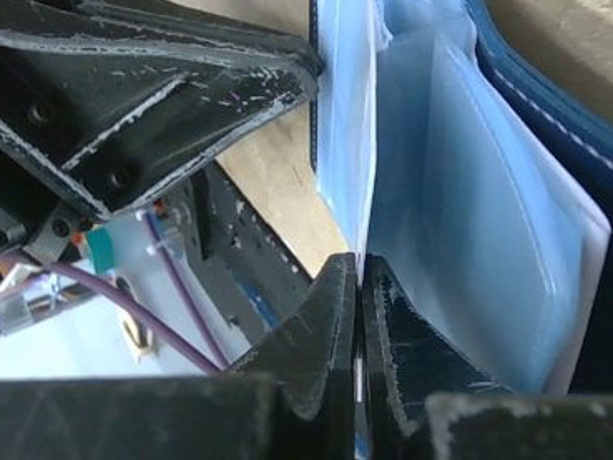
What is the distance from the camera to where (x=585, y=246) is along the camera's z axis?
10.4 cm

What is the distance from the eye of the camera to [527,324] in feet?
0.398

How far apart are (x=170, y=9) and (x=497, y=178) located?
0.355 feet

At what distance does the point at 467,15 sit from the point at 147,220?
1.378 feet

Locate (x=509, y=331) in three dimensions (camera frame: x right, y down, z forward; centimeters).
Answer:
(4.0, 2.0, 12.7)

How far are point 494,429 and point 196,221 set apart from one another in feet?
1.155

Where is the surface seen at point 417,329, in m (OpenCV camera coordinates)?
(0.017, 0.015, 0.098)

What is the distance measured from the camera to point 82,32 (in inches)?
6.82

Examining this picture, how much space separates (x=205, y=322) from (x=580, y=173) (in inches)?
15.99

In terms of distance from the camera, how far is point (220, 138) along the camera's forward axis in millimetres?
193

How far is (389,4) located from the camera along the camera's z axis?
0.459ft

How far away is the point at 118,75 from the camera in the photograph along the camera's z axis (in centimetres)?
18.5

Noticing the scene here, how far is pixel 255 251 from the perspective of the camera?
0.334 m

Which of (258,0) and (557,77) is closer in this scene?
(557,77)

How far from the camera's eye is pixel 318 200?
0.248m

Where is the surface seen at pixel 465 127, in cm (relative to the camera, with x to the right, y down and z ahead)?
(3.2, -2.1, 12.8)

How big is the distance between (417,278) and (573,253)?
2.13 inches

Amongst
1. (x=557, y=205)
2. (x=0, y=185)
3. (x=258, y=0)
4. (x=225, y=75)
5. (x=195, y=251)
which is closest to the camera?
(x=557, y=205)

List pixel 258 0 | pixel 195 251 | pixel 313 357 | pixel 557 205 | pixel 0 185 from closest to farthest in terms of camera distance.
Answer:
pixel 313 357 < pixel 557 205 < pixel 0 185 < pixel 258 0 < pixel 195 251

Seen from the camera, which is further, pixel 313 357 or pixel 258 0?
pixel 258 0

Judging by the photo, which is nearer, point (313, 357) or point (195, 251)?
point (313, 357)

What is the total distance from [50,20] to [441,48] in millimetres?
106

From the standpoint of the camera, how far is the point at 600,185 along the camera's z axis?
110 millimetres
